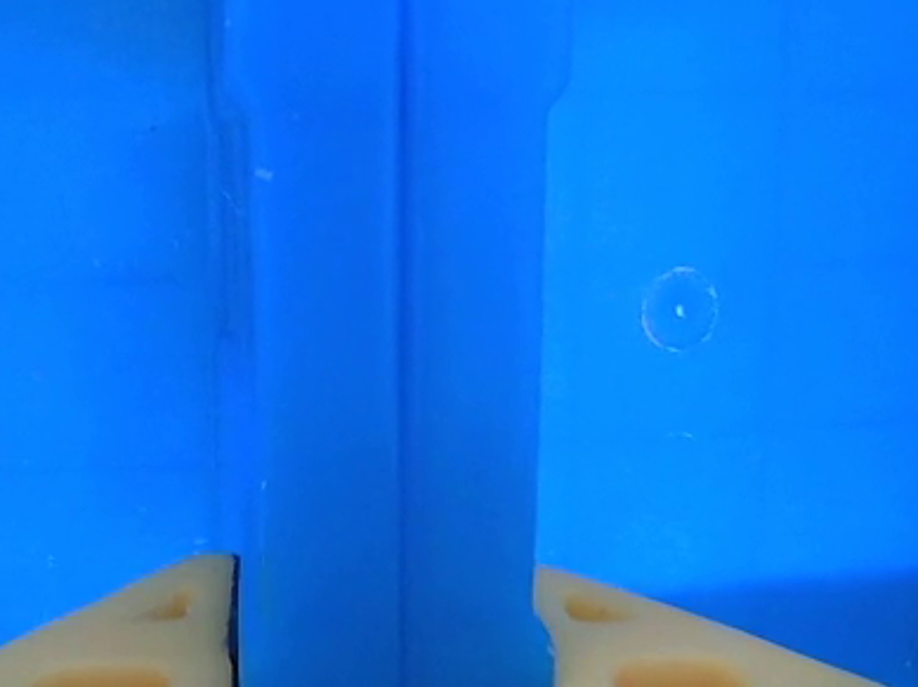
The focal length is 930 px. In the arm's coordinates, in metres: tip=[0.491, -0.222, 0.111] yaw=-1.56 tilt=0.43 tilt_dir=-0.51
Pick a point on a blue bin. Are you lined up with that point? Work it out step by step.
Blue bin: at (385, 149)
Going straight down, the gripper lands at: (281, 418)
Error right in the image ≈ -0.008 m (as if seen from straight overhead; perspective puts the point's pixel right of the landing spot)
Error up in the image ≈ 0.045 m
Image right, in the arm's axes = (cos(yaw), sin(yaw)) = (cos(-1.56), sin(-1.56)) = (0.011, -1.000)
Image up, in the arm's axes = (-sin(yaw), cos(yaw)) = (1.000, 0.011)
Move = error right * image right + error up * image up = -0.008 * (0.011, -1.000) + 0.045 * (1.000, 0.011) = (0.045, 0.008) m
New position = tip + move = (0.491, -0.222) + (0.045, 0.008) = (0.536, -0.214) m
Length of the move = sqrt(0.045^2 + 0.008^2) = 0.046 m
Lined up (within 0.02 m)? 0.046 >= 0.02, so no
